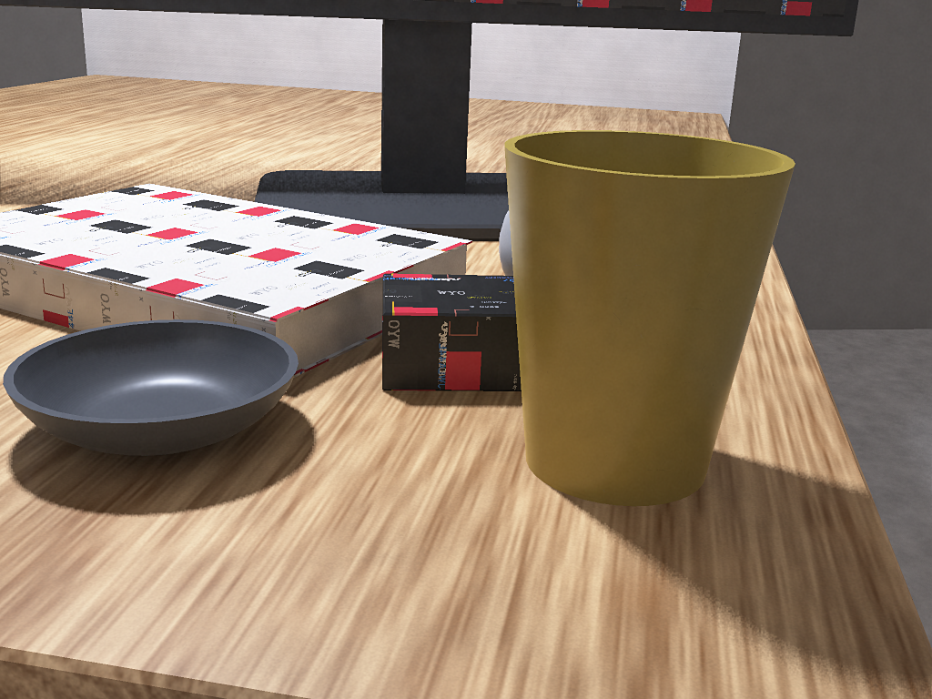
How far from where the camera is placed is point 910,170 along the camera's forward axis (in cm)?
280.5

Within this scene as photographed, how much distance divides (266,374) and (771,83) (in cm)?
258.1

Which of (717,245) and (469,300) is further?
(469,300)

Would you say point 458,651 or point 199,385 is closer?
point 458,651

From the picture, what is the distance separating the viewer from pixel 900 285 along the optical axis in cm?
292.7

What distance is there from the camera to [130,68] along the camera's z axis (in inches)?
54.12

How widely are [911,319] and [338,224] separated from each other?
9.291ft

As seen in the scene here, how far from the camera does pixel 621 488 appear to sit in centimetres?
29.4

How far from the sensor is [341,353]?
40.5 cm

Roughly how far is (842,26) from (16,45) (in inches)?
88.14

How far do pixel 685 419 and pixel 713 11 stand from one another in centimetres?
43.7

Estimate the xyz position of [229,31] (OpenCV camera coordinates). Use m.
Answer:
(-0.315, -0.424, 1.331)

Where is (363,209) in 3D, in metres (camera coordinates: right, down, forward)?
(-0.063, -0.085, 0.611)

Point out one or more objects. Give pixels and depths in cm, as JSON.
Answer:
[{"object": "bowl", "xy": [151, 384], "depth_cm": 35.6}, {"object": "monitor", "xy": [441, 92], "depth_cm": 64.4}]

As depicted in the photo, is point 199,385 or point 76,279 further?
point 76,279

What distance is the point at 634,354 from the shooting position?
0.273 meters

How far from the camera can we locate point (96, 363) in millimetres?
352

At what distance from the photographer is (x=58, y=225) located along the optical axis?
0.480 metres
